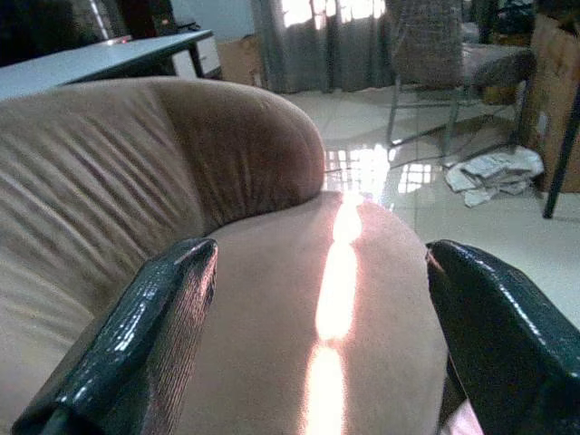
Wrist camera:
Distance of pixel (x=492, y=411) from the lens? 2.9 in
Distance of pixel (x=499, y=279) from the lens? 3.0 in
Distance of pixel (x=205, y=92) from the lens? 31.7 in
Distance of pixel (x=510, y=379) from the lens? 2.7 in
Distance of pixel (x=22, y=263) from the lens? 19.6 in
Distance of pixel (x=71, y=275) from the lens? 21.9 in
